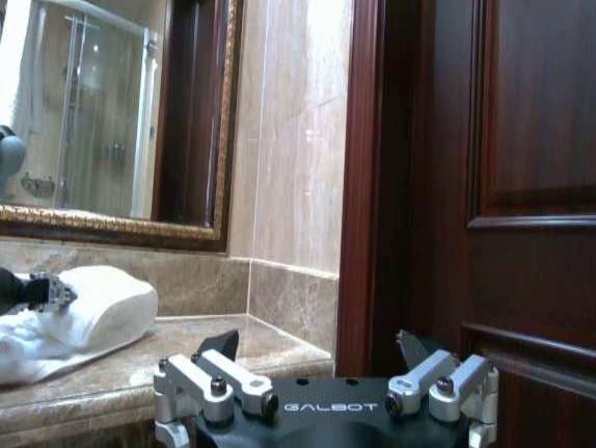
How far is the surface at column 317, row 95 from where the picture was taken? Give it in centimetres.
79.3 cm

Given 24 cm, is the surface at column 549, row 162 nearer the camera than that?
no

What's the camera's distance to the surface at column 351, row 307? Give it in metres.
0.616 m

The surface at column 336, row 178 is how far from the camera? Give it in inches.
28.1 in

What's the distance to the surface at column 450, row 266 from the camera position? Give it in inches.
23.2 in

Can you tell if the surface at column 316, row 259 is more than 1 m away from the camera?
no

